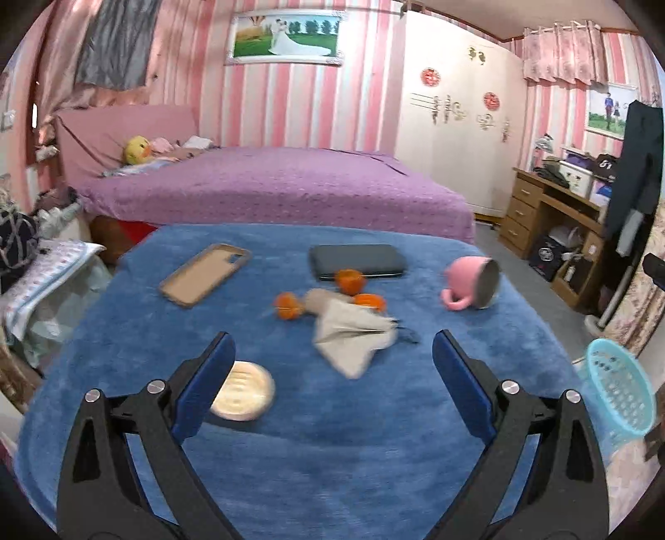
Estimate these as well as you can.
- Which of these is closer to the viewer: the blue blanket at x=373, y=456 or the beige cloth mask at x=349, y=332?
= blue blanket
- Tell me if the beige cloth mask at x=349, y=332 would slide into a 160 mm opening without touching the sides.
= Yes
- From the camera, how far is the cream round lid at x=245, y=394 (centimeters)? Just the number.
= 19.9
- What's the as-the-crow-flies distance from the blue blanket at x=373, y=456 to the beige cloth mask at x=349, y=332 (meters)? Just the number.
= 0.135
